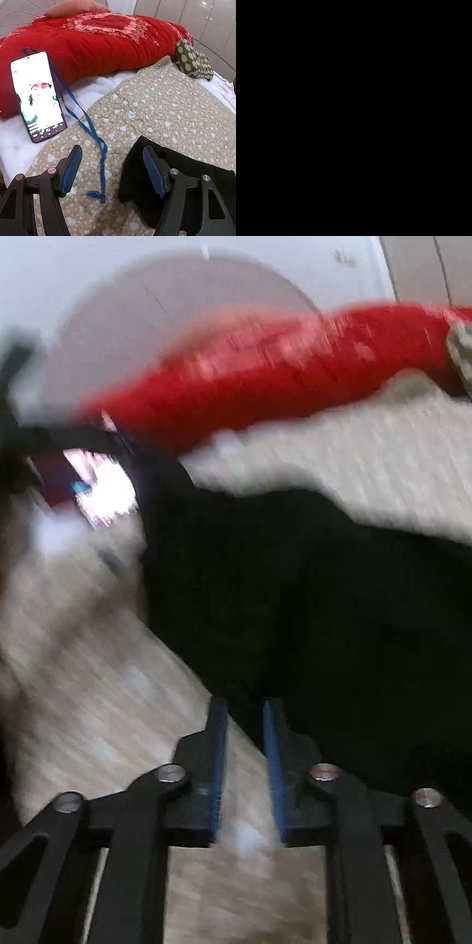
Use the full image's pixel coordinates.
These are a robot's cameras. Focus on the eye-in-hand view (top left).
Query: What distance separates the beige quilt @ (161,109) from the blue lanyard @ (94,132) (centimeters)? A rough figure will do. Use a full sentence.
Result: Taking depth into account, the beige quilt @ (161,109) and the blue lanyard @ (94,132) are 19 centimeters apart.
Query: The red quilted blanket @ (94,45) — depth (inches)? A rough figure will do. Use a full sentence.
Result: From the lens, the red quilted blanket @ (94,45) is about 10 inches away.
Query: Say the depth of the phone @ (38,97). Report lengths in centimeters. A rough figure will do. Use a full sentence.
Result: The distance between the lens and the phone @ (38,97) is 17 centimeters.
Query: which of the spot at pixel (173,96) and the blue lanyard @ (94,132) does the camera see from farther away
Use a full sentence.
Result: Between the spot at pixel (173,96) and the blue lanyard @ (94,132), the more distant from the lens is the spot at pixel (173,96).
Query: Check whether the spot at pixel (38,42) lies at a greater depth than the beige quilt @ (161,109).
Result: No
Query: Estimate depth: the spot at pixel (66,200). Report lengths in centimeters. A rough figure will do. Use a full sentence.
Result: The range from the camera to the spot at pixel (66,200) is 12 centimeters.
